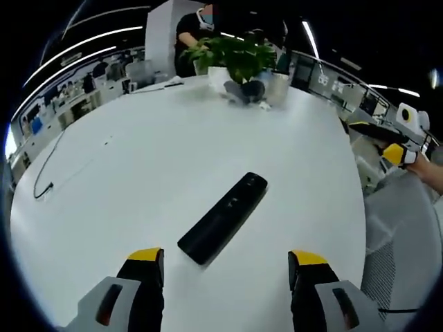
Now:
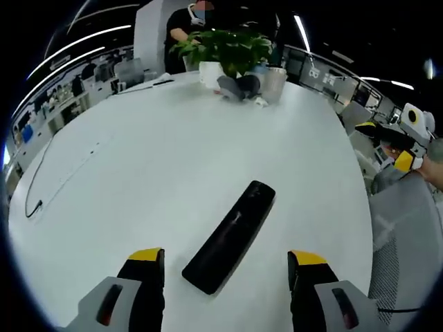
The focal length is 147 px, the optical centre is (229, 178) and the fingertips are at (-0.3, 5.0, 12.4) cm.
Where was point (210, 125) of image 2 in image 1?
[215, 125]
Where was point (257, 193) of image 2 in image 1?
[252, 182]
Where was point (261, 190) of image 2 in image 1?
[255, 180]
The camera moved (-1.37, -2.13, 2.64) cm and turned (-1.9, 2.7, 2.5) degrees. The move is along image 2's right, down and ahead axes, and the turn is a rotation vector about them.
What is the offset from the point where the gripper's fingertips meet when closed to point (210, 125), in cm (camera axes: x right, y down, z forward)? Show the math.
Match in image 1: (215, 125)
Lens distortion: small
With the camera's turn undone = (215, 125) rotated by (1.9, -2.7, -2.5) degrees = (205, 120)
Shift in x = 205 - 210 = -5 px, too small to triangulate
Depth: about 31.3 cm
Right of the camera: about -4.1 cm
Down from the camera: about -11.8 cm
Offset = (right, down, depth) - fingertips = (-4.1, -11.8, 31.3) - (-0.3, 5.0, 12.4) = (-3.8, -16.8, 18.9) cm
Would the fingertips close on that exact spot? no
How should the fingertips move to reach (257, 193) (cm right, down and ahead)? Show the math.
Match in image 1: (252, 182)
Lens distortion: small
With the camera's turn undone = (252, 182) rotated by (1.9, -2.7, -2.5) degrees = (245, 176)
Shift in y = 176 - 193 = -17 px
Pixels from centre = 176 - 178 = -2 px
Depth = (focal length * move down - pixels from centre * move ahead) / shift = (147 * (-2.13) - (-2) * 2.64) / (-17) = (-313.11 - (-5.28)) / (-17) = -307.83 / (-17) = 18.1 cm
Right of the camera: about 3.6 cm
Down from the camera: about 1.9 cm
Offset = (right, down, depth) - fingertips = (3.6, 1.9, 18.1) - (-0.3, 5.0, 12.4) = (3.9, -3.1, 5.7) cm
Would the fingertips close on that exact spot? no
